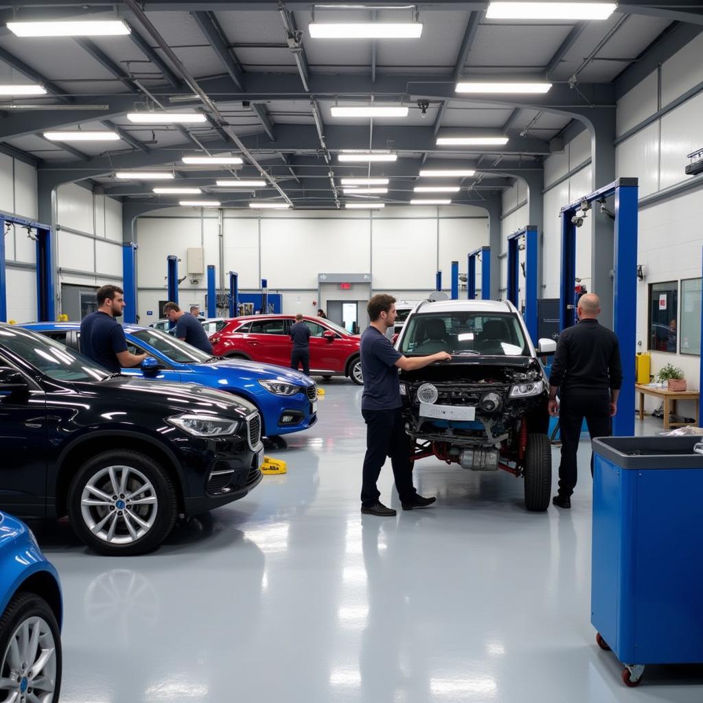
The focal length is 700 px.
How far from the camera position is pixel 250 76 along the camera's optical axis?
44.9ft

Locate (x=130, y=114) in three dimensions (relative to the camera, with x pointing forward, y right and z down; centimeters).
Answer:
(1350, -424, -456)

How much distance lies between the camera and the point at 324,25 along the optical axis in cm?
895

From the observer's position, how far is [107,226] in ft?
86.4

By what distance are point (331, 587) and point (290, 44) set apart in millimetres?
8562

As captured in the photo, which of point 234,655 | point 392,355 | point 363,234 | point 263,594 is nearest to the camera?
point 234,655

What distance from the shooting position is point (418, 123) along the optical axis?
1773 centimetres

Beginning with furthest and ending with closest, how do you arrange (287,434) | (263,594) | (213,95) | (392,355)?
(213,95) → (287,434) → (392,355) → (263,594)

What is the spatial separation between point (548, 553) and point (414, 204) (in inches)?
929

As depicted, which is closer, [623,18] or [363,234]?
[623,18]

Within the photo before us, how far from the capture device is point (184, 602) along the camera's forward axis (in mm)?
3818

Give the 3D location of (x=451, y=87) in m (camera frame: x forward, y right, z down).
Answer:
(13.06, 1.86, -4.91)

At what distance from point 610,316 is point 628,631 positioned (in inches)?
479

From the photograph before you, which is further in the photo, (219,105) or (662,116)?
(219,105)

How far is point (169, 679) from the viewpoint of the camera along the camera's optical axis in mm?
2990

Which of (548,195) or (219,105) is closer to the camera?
(219,105)

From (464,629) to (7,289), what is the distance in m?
18.3

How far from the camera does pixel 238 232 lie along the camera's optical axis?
28609 mm

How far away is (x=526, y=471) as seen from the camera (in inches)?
222

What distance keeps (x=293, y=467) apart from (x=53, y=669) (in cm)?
503

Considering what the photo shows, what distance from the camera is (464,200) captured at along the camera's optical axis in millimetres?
25828

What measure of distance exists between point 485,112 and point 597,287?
552 centimetres

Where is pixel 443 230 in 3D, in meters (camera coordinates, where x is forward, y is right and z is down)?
(28.33, 3.70, -4.89)
